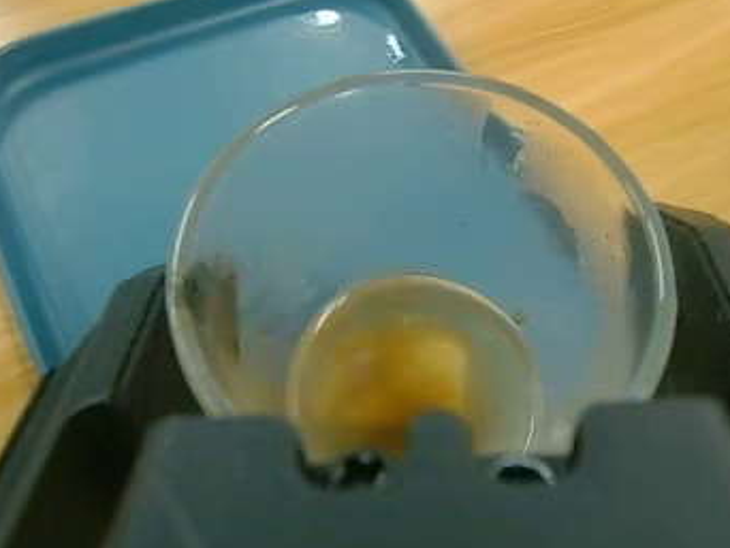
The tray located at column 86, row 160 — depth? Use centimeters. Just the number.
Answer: 22.6
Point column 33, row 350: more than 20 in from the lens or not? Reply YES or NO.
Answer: NO.
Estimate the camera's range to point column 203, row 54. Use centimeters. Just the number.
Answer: 24.8
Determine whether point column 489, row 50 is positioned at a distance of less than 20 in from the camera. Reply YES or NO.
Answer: YES.
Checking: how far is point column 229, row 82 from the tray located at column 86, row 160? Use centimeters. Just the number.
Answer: 5.8
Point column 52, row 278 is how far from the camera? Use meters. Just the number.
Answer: 0.207
